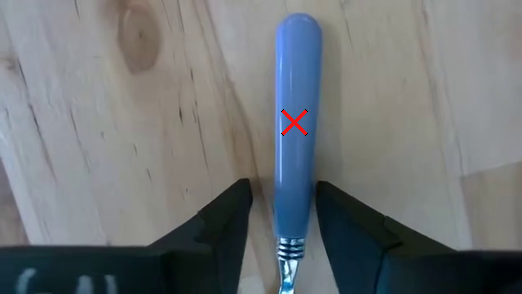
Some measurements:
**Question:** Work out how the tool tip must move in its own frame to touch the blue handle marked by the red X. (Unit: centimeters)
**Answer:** It needs 0.2 centimeters to the right, 3.0 centimeters up and 0.1 centimeters forward.

